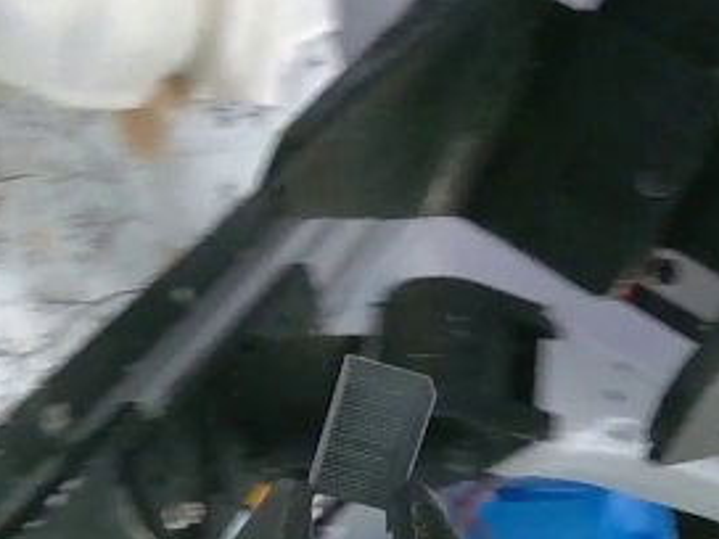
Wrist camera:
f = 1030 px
Q1. Does point (70, 70) appear closer to the camera than point (403, 268) in this picture?
[A] Yes
[B] No
A1. A

Q2. Could you estimate how far point (114, 64) is from the camera?
[A] 73 centimeters
[B] 44 centimeters
[C] 26 centimeters
[D] 16 centimeters
A2. B

Q3. Can you tell me whether point (149, 223) or point (289, 83) is closer to the camera?
[A] point (149, 223)
[B] point (289, 83)
A3. A

Q4. Estimate the distance that separates point (70, 70) and point (149, 223).
[A] 8 centimeters
[B] 25 centimeters
[C] 4 centimeters
[D] 14 centimeters
A4. A

